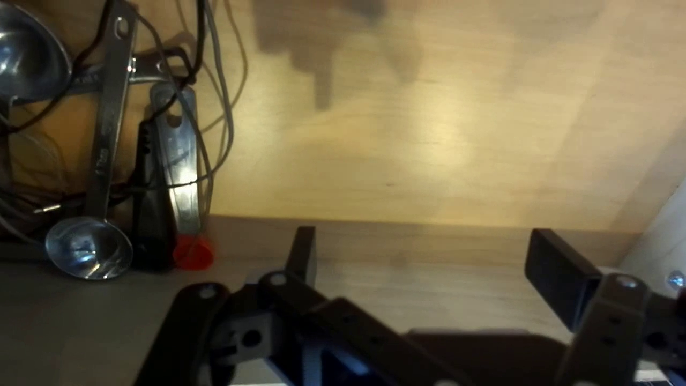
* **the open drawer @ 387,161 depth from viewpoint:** 22.6 cm
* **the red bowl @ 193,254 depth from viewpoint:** 23.2 cm
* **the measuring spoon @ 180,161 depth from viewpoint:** 20.4 cm
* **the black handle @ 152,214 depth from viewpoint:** 21.2 cm
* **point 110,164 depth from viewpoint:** 19.4 cm
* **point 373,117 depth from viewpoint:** 21.0 cm
